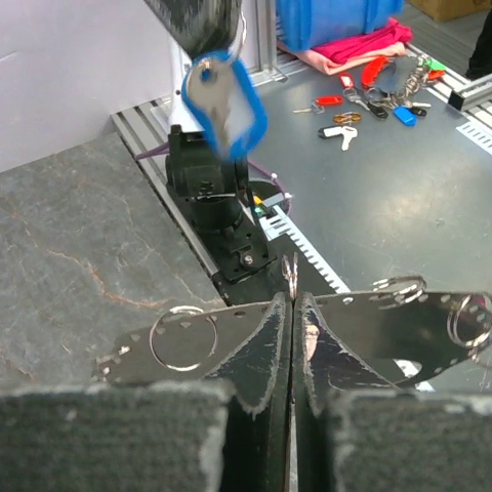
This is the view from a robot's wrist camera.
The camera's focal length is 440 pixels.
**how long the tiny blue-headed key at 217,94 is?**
~1.1 inches.

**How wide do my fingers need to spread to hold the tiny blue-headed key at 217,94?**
~0.8 inches.

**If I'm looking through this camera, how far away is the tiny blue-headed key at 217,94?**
~5.0 inches.

